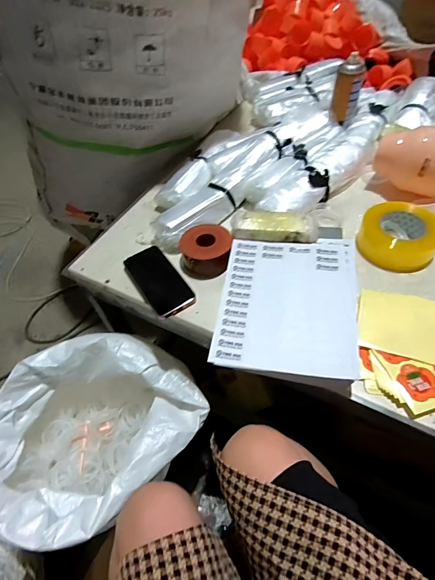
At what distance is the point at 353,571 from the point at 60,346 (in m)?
0.584

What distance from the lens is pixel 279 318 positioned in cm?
53.4

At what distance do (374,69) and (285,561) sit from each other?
5.976 feet

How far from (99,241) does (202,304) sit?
29.0 centimetres

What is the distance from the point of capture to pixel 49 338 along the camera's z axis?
1.320 m

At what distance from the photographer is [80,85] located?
733 mm

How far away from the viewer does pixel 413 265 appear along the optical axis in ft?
2.029

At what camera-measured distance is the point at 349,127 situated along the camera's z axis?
0.851 metres

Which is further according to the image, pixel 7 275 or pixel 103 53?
pixel 7 275

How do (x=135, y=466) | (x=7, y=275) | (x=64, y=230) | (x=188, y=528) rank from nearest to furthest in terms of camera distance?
(x=188, y=528), (x=135, y=466), (x=64, y=230), (x=7, y=275)

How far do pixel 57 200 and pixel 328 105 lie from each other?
790 millimetres

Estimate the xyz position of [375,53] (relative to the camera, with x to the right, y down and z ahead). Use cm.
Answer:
(73.6, -110.4, 157.4)

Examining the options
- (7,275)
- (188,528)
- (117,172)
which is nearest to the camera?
(188,528)

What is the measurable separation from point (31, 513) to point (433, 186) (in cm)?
93.1

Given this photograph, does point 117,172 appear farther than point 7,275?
No

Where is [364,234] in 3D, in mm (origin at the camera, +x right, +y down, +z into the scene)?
(280, -107, 645)

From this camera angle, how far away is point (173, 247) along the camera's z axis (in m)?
0.670

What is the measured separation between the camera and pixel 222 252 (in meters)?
0.619

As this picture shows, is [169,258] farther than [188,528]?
Yes

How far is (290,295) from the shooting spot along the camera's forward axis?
559 mm

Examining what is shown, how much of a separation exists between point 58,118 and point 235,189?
0.470 metres

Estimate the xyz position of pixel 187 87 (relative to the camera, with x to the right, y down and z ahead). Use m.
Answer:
(-0.070, -0.474, 0.793)

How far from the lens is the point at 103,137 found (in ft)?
2.689
